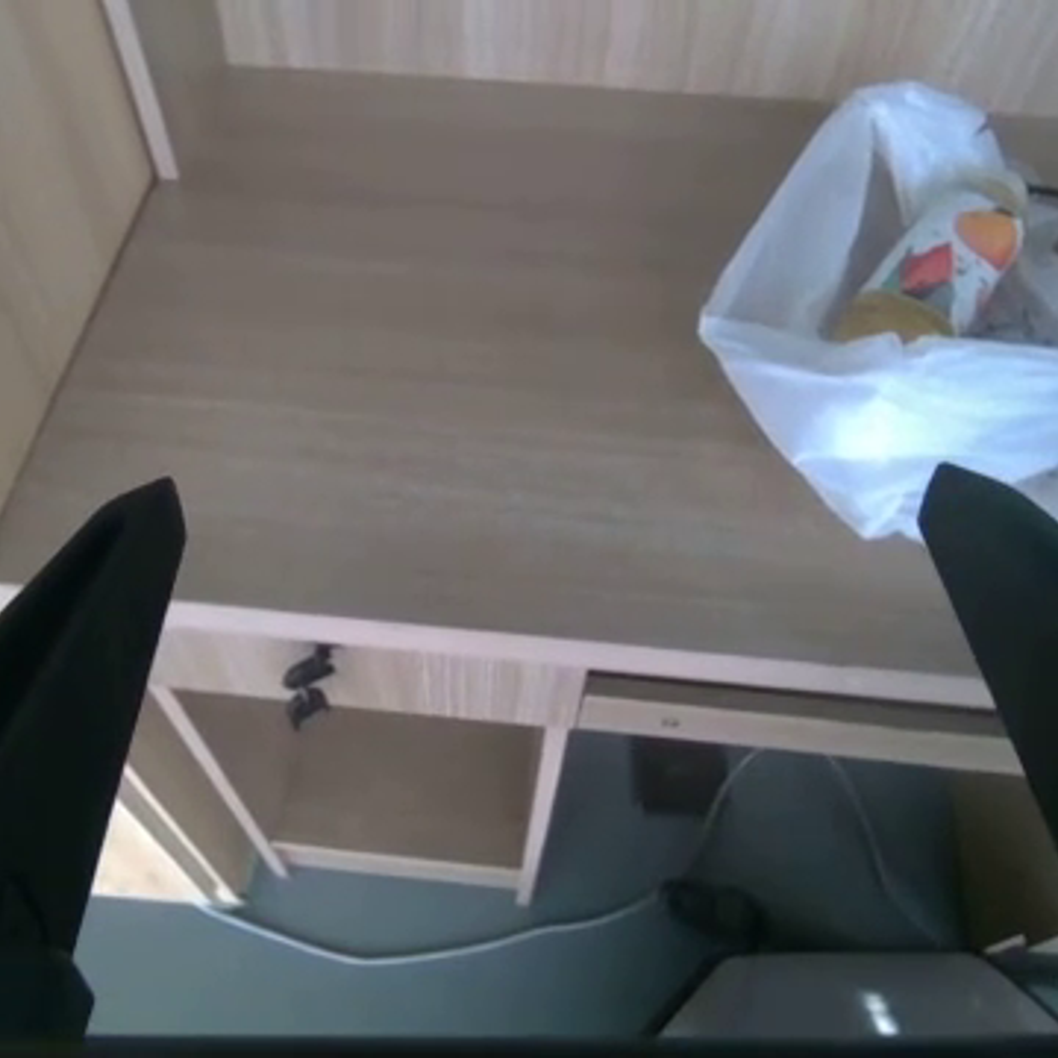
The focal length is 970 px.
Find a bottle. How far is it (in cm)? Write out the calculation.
Pixel: (933, 283)
Opposite edges: (902, 240), (983, 304)
Size in pixels = sqrt((983 - 902)^2 + (304 - 240)^2) = 103 px
True size: about 5.7 cm
Depth = focal length * true size / size in pixels = 970 * 5.7 / 103 = 53.7 cm
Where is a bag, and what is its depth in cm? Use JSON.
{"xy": [997, 401], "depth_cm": 41.0}
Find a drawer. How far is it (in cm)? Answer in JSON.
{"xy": [218, 662], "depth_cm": 55.7}
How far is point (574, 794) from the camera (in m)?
1.148
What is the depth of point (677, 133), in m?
0.698
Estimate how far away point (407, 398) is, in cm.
55.2
